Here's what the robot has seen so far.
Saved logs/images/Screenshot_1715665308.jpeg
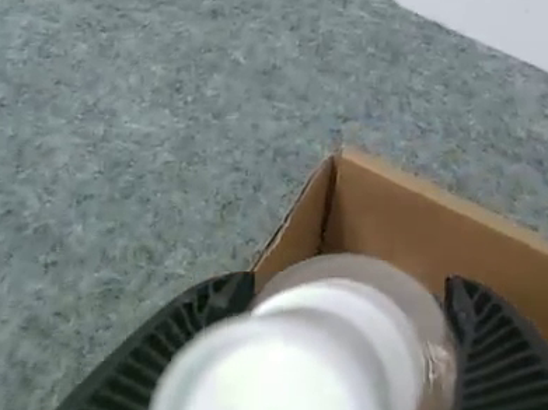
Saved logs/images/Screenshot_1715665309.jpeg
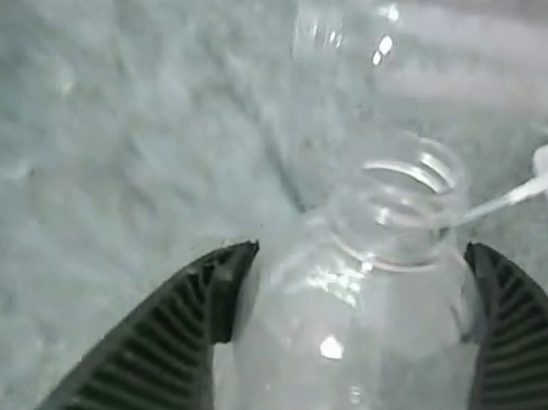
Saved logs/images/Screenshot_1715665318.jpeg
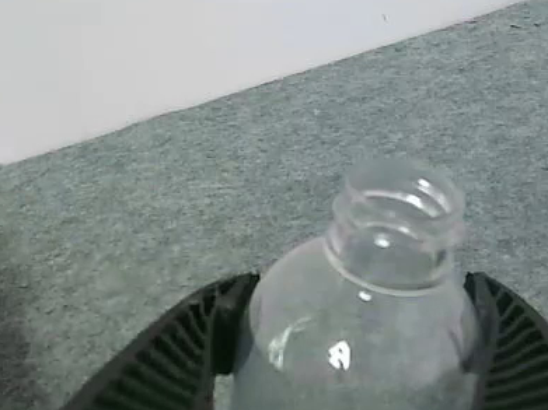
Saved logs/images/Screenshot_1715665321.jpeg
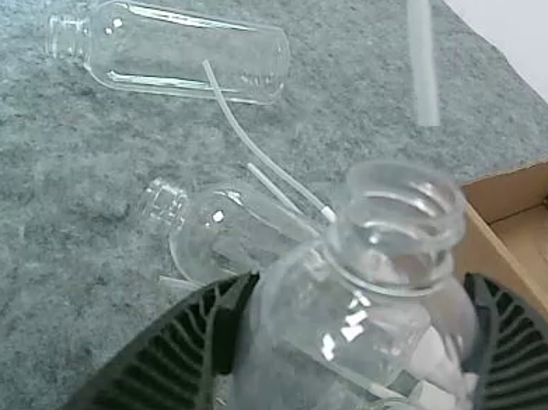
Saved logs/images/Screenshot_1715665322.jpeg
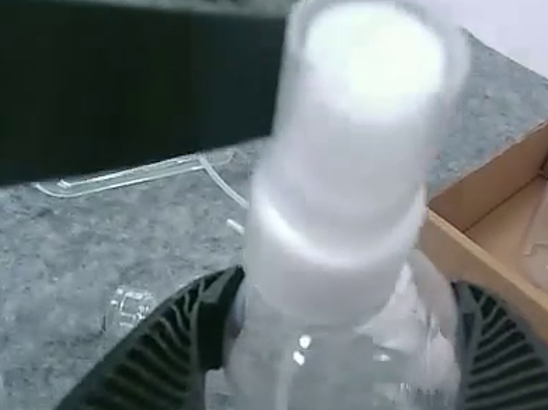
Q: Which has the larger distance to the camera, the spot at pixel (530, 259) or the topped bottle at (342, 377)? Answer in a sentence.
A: For the spot at pixel (530, 259) versus the topped bottle at (342, 377), the deeper object is the spot at pixel (530, 259).
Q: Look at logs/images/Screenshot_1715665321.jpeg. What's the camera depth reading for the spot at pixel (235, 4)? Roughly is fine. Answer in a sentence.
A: Along the camera's viewing axis, the spot at pixel (235, 4) is 41cm out.
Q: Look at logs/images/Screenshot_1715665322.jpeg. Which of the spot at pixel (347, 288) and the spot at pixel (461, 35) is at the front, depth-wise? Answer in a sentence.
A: Checking the spot at pixel (347, 288) against the spot at pixel (461, 35), the one with less depth is the spot at pixel (347, 288).
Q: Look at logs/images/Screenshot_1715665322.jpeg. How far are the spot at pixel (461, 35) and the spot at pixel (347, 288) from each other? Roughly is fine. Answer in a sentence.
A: Measured in 3D, the distance from the spot at pixel (461, 35) to the spot at pixel (347, 288) is 45cm.
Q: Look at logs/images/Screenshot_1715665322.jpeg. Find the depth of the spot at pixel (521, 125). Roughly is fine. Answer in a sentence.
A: The range from the camera to the spot at pixel (521, 125) is 41cm.
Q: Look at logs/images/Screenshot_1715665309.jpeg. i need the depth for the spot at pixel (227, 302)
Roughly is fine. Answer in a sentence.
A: The depth of the spot at pixel (227, 302) is 12cm.
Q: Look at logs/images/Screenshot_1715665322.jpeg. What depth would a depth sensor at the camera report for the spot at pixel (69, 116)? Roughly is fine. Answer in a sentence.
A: The range from the camera to the spot at pixel (69, 116) is 7cm.
